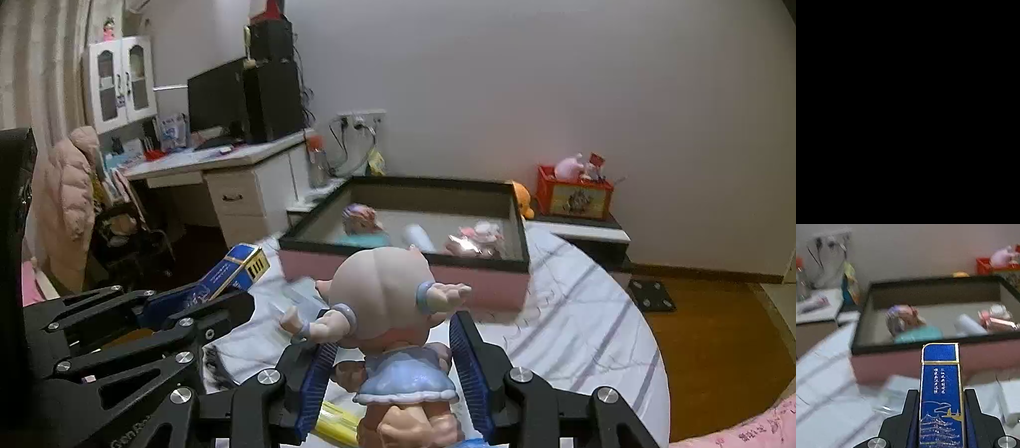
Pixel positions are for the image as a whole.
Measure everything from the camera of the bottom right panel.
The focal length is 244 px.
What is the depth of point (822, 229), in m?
1.196
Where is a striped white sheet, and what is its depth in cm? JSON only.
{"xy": [818, 414], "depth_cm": 25.6}
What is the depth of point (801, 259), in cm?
117.8
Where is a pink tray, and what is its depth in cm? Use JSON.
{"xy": [1004, 355], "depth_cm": 31.7}
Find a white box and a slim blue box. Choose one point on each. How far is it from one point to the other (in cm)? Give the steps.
White box: pixel (1017, 400), depth ≈ 25.5 cm
Slim blue box: pixel (942, 422), depth ≈ 9.8 cm
Offset across the image ≈ 9.5 cm
Depth offset = 25.5 - 9.8 = 15.7 cm
Total distance = √(offset across the image² + depth offset²) = √(9.5² + 15.7²) = 18.4 cm
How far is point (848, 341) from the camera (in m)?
0.396
